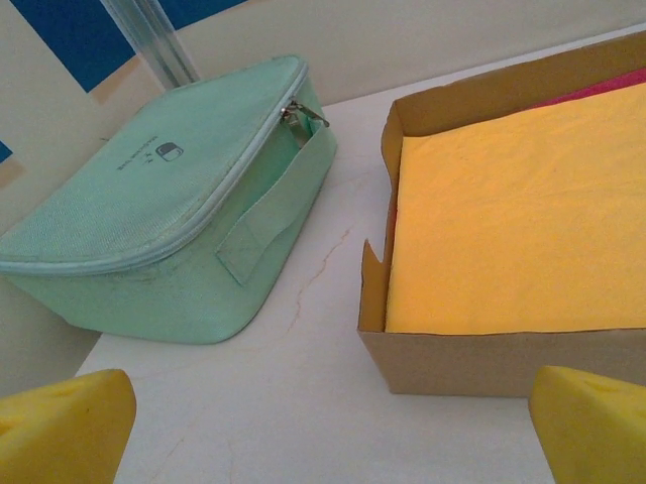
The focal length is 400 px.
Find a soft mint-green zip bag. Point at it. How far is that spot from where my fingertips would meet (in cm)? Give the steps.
Where the fingertips would meet: at (330, 389), depth ≈ 9.4 cm
Soft mint-green zip bag: at (165, 242), depth ≈ 21.9 cm
Ahead = object depth - fingertip depth = 21.9 - 9.4 = 12.5 cm
Right of the fingertips ≈ -8.9 cm
Down from the fingertips ≈ -3.4 cm
Total distance = √(ahead² + right² + down²) = √(12.5² + (-8.9)² + (-3.4)²) = 15.7 cm
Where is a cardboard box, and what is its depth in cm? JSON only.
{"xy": [497, 365], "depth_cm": 16.0}
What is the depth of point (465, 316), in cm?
19.6
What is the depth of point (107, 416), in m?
0.084
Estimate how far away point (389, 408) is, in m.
0.199
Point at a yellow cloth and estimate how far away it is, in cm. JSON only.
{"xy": [521, 227], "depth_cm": 22.0}
